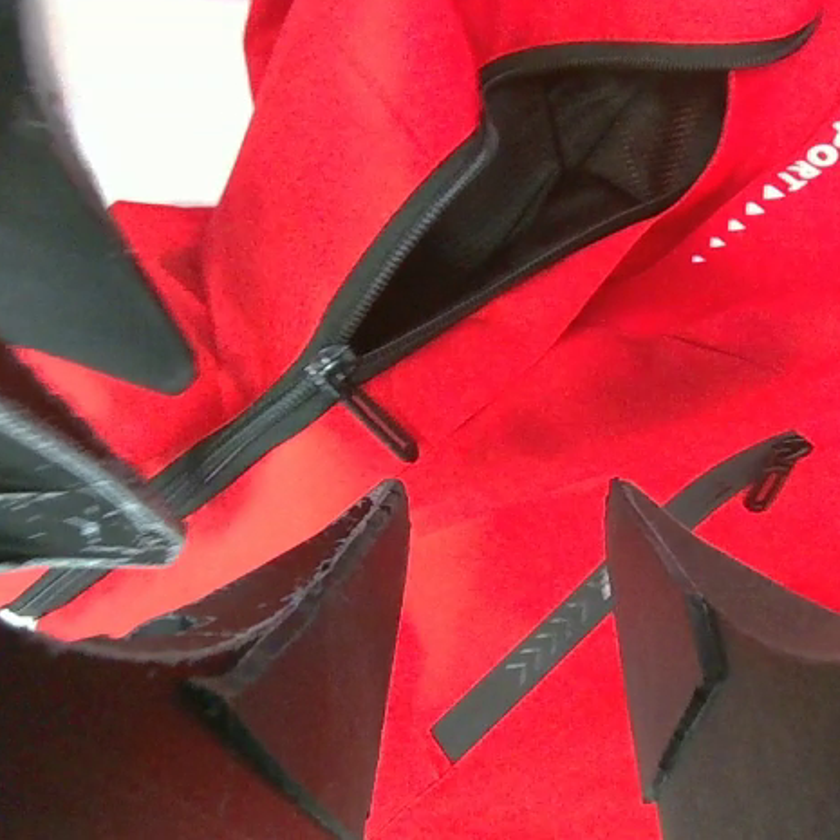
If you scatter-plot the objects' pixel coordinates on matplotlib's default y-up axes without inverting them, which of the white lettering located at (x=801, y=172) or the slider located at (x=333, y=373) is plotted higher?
The slider.
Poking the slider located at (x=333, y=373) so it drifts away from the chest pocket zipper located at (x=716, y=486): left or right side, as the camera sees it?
Right.
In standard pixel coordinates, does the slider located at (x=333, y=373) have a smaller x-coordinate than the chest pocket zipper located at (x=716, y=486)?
Yes.
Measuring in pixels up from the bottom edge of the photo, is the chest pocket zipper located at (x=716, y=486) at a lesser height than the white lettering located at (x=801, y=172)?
Yes.
